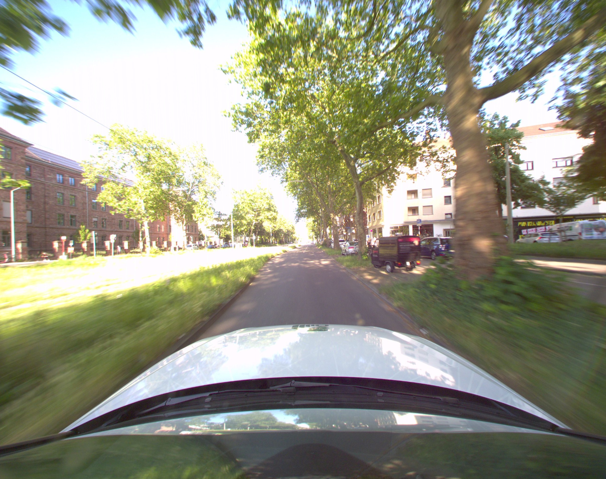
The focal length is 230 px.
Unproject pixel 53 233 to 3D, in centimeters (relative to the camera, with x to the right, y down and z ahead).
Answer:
(-4469, -86, 3993)

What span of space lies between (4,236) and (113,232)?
23.1 meters

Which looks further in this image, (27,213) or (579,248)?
(27,213)

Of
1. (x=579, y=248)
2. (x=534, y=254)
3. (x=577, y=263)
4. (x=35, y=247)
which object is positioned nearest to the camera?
(x=577, y=263)

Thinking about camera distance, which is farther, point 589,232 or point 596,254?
point 589,232

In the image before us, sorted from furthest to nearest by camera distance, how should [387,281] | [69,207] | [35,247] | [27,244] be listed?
1. [69,207]
2. [35,247]
3. [27,244]
4. [387,281]

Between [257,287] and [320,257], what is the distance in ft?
44.3

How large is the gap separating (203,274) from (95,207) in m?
57.1

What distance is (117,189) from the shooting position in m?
31.0

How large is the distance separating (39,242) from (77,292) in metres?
48.7

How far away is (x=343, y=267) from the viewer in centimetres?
1235

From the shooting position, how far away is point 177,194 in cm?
4520

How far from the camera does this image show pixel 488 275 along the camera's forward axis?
3.93 metres

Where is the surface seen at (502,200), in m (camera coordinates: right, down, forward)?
(20.38, -3.88, 23.69)

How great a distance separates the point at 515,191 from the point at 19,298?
111 feet

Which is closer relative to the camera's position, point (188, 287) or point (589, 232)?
point (188, 287)

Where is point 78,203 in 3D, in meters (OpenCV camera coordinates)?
(-44.83, -6.70, 44.38)

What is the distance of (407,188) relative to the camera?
3968 centimetres

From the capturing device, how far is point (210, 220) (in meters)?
30.4

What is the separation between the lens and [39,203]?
38084mm

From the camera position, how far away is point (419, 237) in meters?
9.64

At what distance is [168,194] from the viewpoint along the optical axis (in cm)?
3934

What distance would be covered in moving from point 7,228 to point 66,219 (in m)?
13.7
